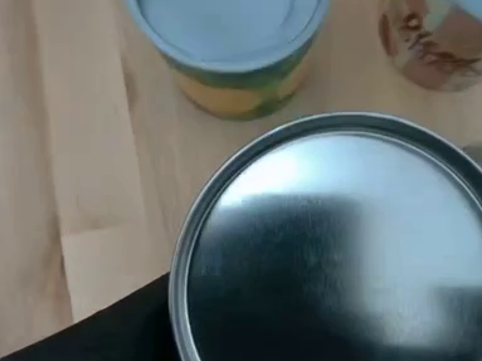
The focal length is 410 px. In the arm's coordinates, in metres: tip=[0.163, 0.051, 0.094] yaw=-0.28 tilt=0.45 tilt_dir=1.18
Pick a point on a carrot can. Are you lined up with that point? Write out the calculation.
Carrot can: pixel (354, 269)
Where the gripper would land: (338, 272)
Error right in the image: about -0.001 m
Error up in the image: about 0.003 m
Image right, in the arm's axes = (cos(yaw), sin(yaw)) = (cos(-0.28), sin(-0.28)) = (0.961, -0.276)
Image up, in the arm's axes = (-sin(yaw), cos(yaw)) = (0.276, 0.961)
Move = error right * image right + error up * image up = -0.001 * (0.961, -0.276) + 0.003 * (0.276, 0.961) = (0.000, 0.003) m
Goal = tip + move = (0.163, 0.051) + (0.000, 0.003) = (0.163, 0.054) m
Length of the move = sqrt(0.000^2 + 0.003^2) = 0.003 m
Lined up (within 0.02 m)? 0.003 < 0.02, so yes
